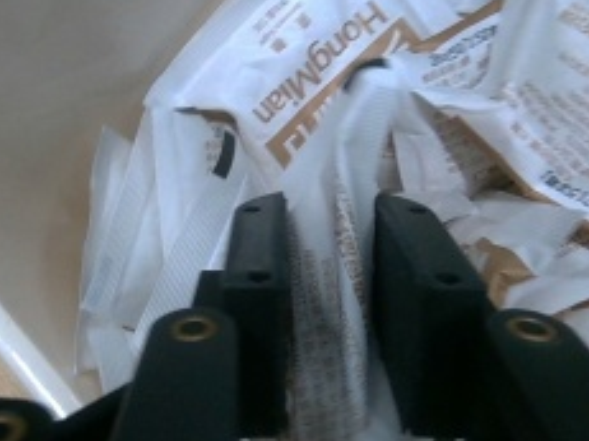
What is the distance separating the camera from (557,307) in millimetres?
104

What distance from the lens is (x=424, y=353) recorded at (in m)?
0.074

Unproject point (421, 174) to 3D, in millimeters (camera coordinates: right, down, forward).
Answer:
(23, -8, 102)

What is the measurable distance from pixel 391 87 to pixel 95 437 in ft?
0.239

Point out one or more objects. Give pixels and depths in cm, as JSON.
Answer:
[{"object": "box wall", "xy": [29, 67], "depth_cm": 9.6}]

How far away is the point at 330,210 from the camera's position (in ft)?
0.305

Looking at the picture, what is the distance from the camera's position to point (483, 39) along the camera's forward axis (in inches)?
4.73

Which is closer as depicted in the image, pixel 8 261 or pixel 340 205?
pixel 340 205

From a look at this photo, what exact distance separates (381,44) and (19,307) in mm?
97

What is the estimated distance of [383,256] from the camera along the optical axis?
8.8 centimetres

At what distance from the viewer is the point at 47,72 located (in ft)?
0.329

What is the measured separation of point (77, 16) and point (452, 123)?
75 millimetres

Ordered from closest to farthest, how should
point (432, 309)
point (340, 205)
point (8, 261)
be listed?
point (432, 309) → point (340, 205) → point (8, 261)

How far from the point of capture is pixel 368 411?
0.276ft

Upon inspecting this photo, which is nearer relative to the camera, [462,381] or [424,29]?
[462,381]

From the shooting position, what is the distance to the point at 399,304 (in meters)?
0.080

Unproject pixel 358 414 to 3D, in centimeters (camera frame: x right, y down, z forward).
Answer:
(0.9, 2.9, 8.3)

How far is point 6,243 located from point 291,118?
6.6 centimetres
